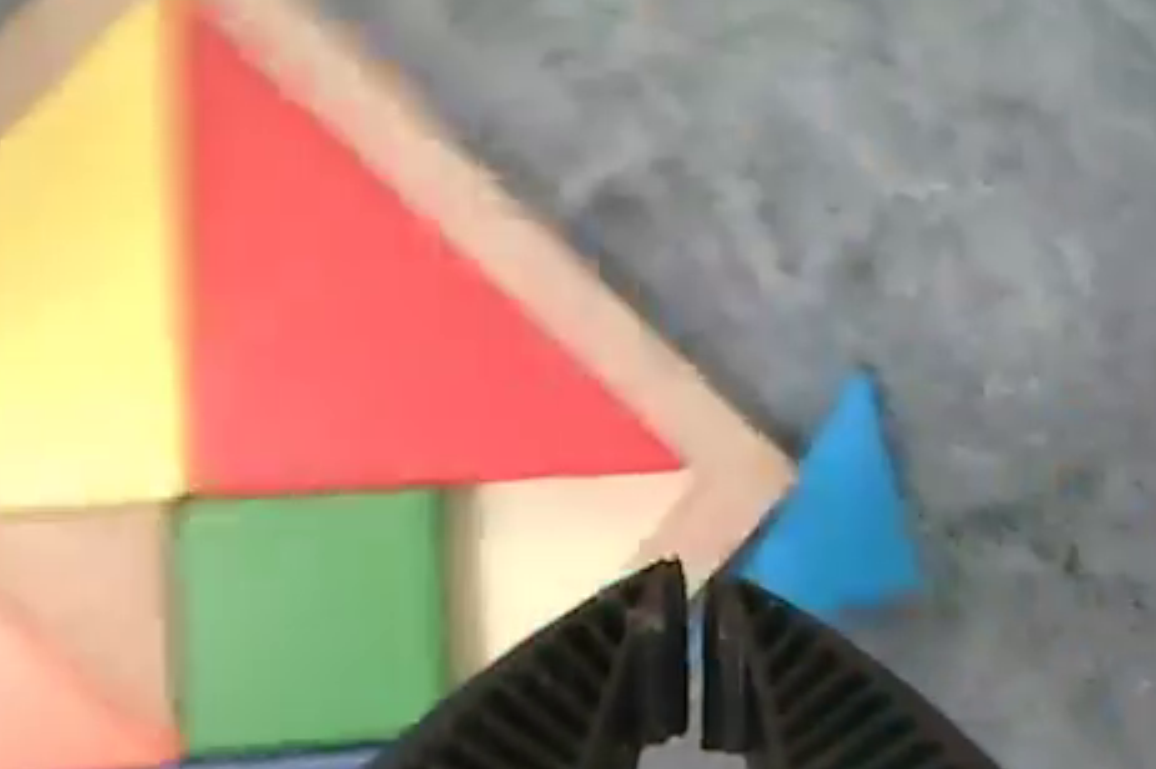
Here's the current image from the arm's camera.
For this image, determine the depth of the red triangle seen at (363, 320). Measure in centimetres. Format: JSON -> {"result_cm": 15.8}
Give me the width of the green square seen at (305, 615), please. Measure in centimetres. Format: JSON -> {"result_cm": 3.6}
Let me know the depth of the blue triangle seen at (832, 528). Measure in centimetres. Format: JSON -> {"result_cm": 17.2}
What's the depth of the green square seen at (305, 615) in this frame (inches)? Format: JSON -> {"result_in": 6.2}
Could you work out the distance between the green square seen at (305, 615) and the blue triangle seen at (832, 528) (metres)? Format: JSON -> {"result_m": 0.076}
